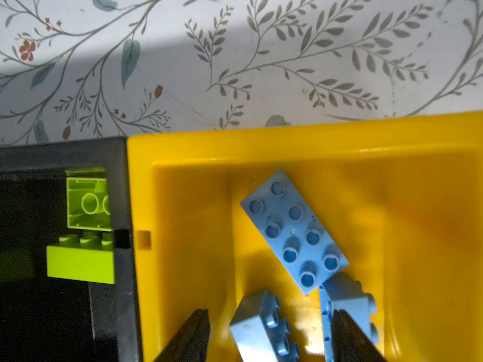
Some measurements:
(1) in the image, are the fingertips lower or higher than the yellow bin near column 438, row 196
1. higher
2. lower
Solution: 2
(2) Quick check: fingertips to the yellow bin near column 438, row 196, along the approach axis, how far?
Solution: 1.0 centimetres.
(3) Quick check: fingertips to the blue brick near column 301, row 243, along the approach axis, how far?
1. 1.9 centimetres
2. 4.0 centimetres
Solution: 2
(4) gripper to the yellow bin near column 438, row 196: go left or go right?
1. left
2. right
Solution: 2
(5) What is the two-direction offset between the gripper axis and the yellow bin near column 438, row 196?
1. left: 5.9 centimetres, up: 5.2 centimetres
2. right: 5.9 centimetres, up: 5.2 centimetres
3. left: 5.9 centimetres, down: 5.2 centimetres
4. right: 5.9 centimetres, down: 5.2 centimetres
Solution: 2
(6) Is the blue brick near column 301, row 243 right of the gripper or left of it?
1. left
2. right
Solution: 2
